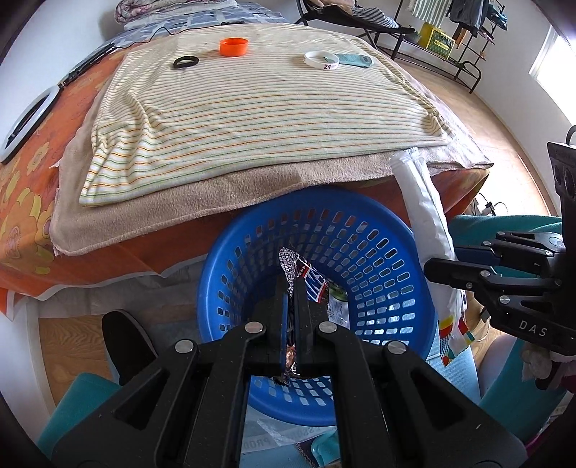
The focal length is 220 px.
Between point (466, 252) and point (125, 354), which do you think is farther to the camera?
point (125, 354)

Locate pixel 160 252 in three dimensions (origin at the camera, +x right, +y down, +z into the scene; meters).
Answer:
(-0.149, 0.030, 0.226)

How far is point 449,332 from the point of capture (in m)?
0.13

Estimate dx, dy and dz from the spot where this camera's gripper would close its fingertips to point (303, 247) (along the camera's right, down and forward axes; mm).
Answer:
(24, -3, 223)

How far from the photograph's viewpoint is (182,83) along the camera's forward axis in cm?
21.6

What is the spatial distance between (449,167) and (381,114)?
11.5cm

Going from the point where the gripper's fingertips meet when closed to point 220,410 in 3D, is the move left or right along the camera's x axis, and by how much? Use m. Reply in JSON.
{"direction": "left", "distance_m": 0.017}

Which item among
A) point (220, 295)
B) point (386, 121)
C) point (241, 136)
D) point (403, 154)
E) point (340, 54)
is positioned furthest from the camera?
point (340, 54)

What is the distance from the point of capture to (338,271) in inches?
15.15

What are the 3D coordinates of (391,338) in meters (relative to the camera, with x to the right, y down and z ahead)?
(0.133, 0.143, 0.238)

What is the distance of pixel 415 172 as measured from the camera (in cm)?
12.3

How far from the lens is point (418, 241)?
134mm

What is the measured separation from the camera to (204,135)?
0.18 m

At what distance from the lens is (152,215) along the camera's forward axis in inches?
5.83

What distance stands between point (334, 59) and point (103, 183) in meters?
0.38

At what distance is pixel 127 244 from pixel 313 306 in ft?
0.66

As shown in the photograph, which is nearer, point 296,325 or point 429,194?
point 296,325

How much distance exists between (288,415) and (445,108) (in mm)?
561

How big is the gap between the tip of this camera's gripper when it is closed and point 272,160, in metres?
0.10

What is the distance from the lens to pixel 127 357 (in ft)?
0.85

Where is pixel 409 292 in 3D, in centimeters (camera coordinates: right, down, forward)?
(14.8, 8.0, 23.6)

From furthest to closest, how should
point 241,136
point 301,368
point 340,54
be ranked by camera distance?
point 340,54 → point 241,136 → point 301,368

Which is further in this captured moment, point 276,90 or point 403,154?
point 276,90

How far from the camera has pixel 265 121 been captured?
7.78 inches

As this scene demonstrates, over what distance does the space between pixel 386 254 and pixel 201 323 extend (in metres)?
0.23

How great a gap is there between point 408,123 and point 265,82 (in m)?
0.19

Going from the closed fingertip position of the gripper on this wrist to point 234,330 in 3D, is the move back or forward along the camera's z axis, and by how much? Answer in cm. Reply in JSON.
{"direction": "back", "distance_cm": 5.4}
